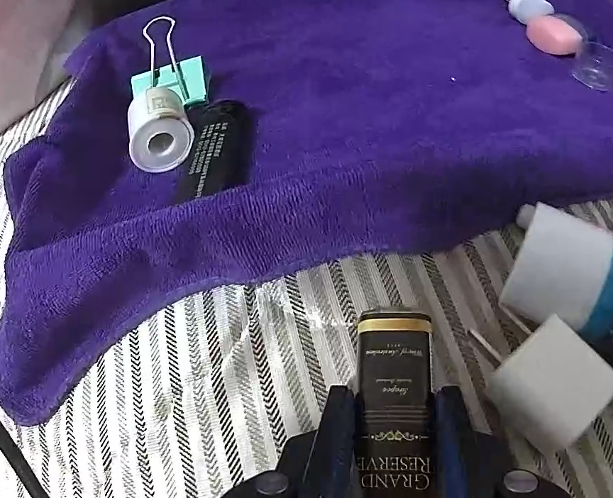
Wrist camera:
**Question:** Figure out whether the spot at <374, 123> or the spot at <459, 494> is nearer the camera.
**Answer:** The spot at <459, 494> sits closer.

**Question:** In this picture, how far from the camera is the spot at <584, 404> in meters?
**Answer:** About 0.087 meters from the camera.

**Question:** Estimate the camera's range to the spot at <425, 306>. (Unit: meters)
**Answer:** It's about 0.138 meters away.

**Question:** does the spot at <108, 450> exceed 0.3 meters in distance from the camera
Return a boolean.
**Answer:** false

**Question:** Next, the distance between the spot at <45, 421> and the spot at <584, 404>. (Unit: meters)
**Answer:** It's about 0.181 meters.

